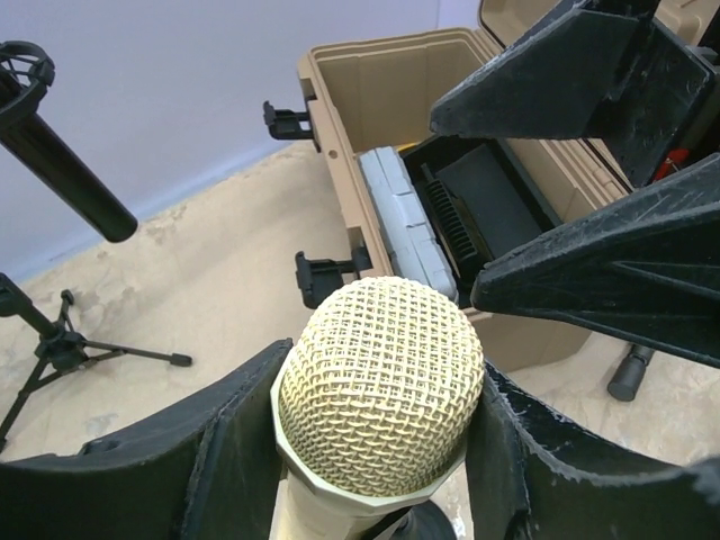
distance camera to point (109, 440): 8.0 cm
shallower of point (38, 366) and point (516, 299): Point (516, 299)
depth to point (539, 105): 18.9 cm
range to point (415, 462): 9.5 cm
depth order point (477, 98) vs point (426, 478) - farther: Point (477, 98)
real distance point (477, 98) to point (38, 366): 50.5 cm
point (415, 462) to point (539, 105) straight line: 15.4 cm
